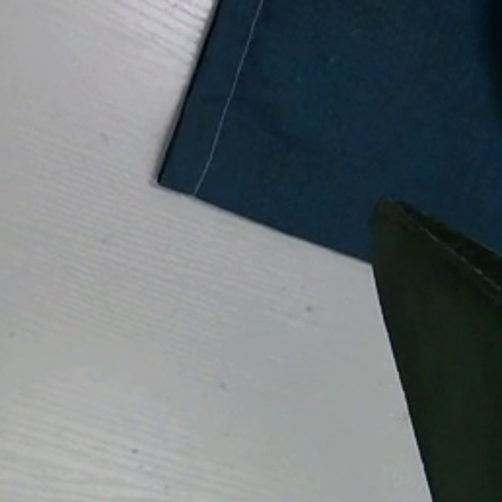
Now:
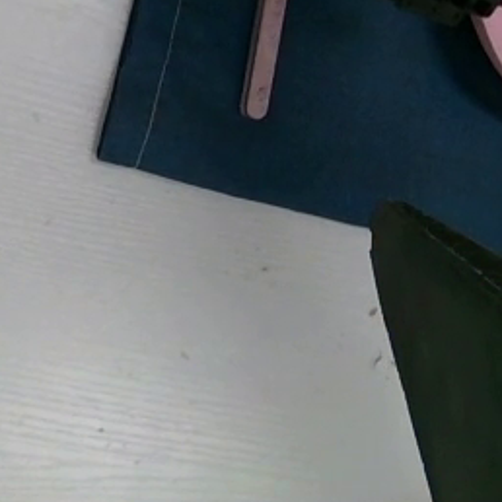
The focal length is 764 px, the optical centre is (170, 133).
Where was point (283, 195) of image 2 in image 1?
[332, 237]
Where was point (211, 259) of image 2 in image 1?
[257, 293]
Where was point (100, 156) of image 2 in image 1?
[160, 181]
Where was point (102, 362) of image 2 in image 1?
[142, 383]
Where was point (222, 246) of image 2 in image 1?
[269, 281]
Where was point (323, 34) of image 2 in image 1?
[386, 83]
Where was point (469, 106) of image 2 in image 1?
out of view
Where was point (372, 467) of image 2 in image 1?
out of view
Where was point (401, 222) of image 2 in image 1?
on the gripper
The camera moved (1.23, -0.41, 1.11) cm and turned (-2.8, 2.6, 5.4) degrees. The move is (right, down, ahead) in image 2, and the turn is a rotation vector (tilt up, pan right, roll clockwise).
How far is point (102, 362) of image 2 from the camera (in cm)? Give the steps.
In image 1: (142, 383)
Lens distortion: small
Corrected for the turn = (142, 383) rotated by (2.8, -2.6, -5.4) degrees = (130, 346)
Disparity in x = 130 - 102 = 28 px
Pixels from centre = 130 - 170 = -40 px
Depth = (focal length · move right - pixels from centre · move ahead) / disparity = (764 · 1.23 - (-40) · 1.11) / 28 = (939.72 - (-44.4)) / 28 = 984.12 / 28 = 35.1 cm
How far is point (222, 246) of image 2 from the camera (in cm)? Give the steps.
In image 1: (269, 281)
Lens distortion: small
Corrected for the turn = (269, 281) rotated by (2.8, -2.6, -5.4) degrees = (245, 234)
Disparity in x = 245 - 222 = 23 px
Pixels from centre = 245 - 170 = 75 px
Depth = (focal length · move right - pixels from centre · move ahead) / disparity = (764 · 1.23 - 75 · 1.11) / 23 = (939.72 - 83.25) / 23 = 856.47 / 23 = 37.2 cm
